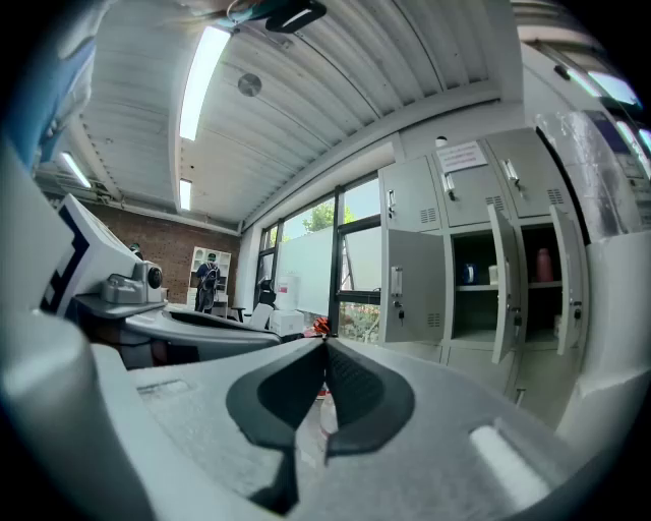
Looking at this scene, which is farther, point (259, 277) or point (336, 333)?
point (259, 277)

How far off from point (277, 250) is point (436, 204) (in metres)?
3.10

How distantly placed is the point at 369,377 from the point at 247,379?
0.184 ft

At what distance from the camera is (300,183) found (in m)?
2.32

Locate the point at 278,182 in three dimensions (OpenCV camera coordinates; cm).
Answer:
(-91.4, -145.6, 262.1)

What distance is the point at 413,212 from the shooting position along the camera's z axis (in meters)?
0.68

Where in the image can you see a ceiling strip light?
(202,76)

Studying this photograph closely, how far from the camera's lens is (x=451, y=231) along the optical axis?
21.52 inches

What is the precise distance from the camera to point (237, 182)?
252.5 cm

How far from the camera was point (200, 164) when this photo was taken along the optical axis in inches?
74.99

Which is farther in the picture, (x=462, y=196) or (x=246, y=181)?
(x=246, y=181)

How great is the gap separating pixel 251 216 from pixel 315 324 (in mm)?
3436

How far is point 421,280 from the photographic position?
537mm

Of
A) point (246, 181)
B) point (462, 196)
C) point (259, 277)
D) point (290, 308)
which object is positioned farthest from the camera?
point (259, 277)

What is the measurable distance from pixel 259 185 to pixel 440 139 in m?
2.95

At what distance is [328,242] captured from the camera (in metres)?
2.24

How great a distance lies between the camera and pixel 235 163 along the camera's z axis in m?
2.03

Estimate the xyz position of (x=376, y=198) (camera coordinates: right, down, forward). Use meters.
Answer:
(0.626, -0.778, 1.813)
